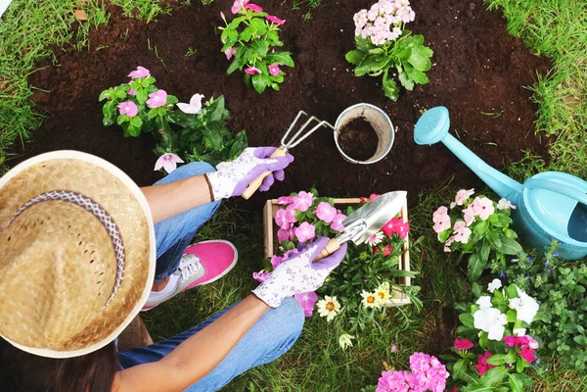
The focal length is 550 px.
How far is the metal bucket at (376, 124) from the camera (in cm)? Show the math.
Endpoints: (333, 133), (395, 133)
True span ≈ 29.2 cm
Apparent span = 395 - 333 = 62 px
Depth = focal length * true span / apparent span = 550 * 29.2 / 62 = 259.0 cm
